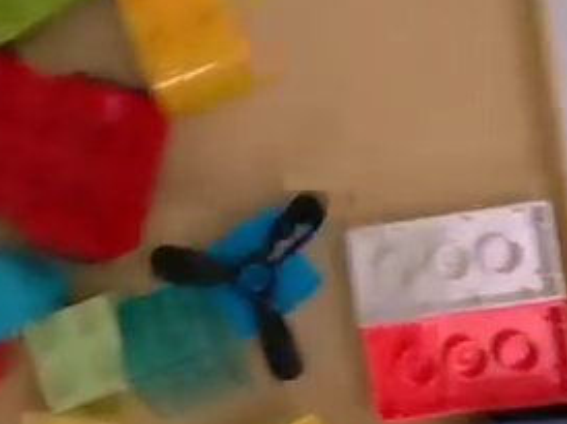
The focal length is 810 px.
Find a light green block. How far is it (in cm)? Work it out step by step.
Pixel: (75, 348)
Edge pixels: (65, 309), (95, 400)
Size in the image = sqrt((95 - 65)^2 + (400 - 309)^2) = 96 px
Real size ≈ 3.2 cm
Distance = focal length * real size / size in the image = 810 * 3.2 / 96 = 27.0 cm
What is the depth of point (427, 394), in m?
0.262
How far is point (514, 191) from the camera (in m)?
0.268
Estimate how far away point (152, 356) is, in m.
0.268
